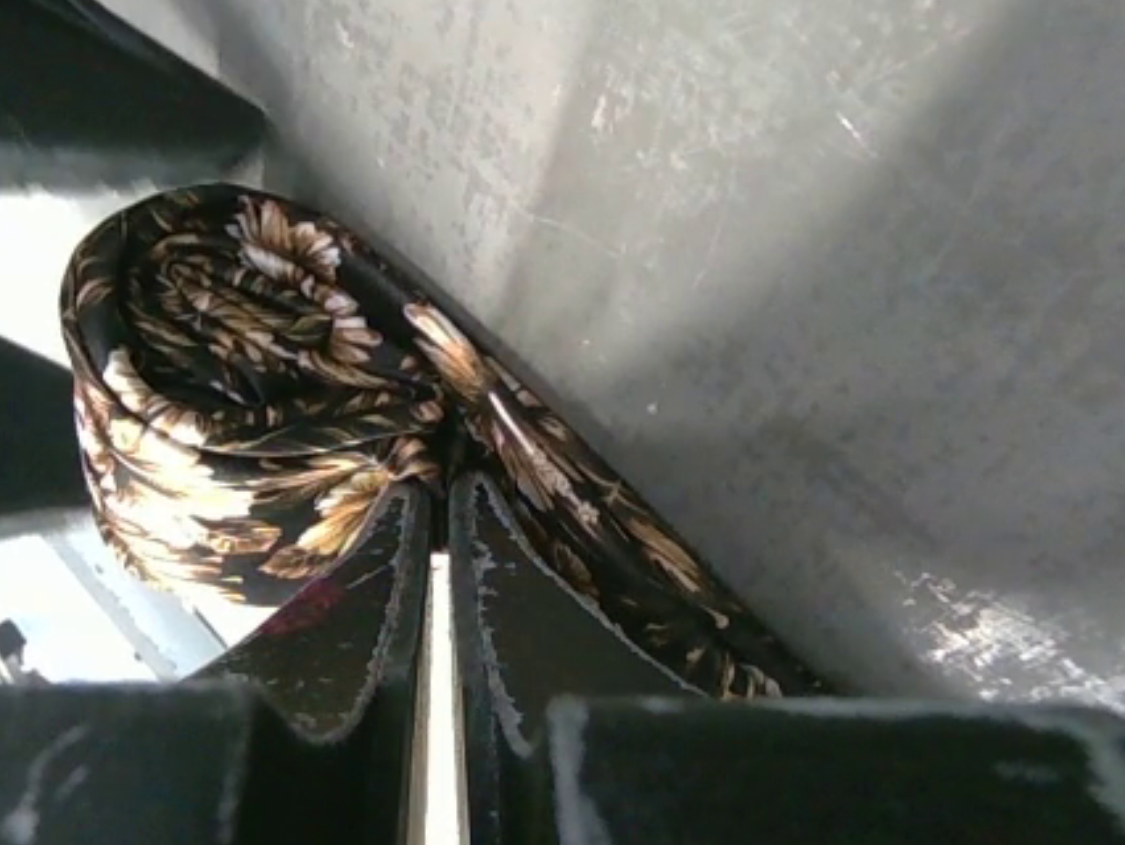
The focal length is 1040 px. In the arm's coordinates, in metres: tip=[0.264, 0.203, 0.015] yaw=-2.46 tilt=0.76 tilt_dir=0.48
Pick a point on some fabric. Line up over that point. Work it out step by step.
Fabric: at (265, 376)
Going straight down, the gripper lands at: (471, 467)
Gap right in the image ≈ -0.017 m
Gap up in the image ≈ 0.022 m
Image right, in the arm's axes = (cos(yaw), sin(yaw)) = (cos(-2.46), sin(-2.46)) = (-0.777, -0.630)
Image up, in the arm's axes = (-sin(yaw), cos(yaw)) = (0.630, -0.777)
Move = gap right × image right + gap up × image up = -0.017 × (-0.777, -0.630) + 0.022 × (0.630, -0.777) = (0.027, -0.006) m
Goal = tip + move = (0.264, 0.203) + (0.027, -0.006) = (0.291, 0.197) m
Length of the move = √(0.027² + (-0.006)²) = 0.028 m
Lined up before moving (within 0.02 m)? 0.028 ≥ 0.02, so no
